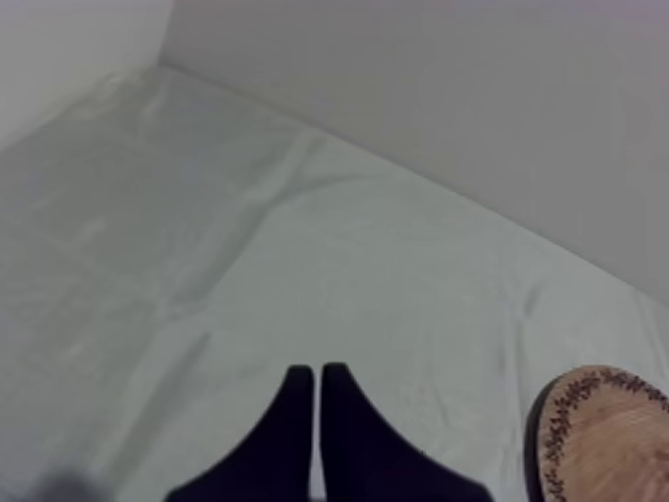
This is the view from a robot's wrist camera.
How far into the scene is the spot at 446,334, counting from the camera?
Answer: approx. 0.445 metres
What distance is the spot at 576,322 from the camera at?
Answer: approx. 0.536 metres
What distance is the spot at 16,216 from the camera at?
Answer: approx. 0.377 metres
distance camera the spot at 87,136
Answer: approx. 0.496 metres
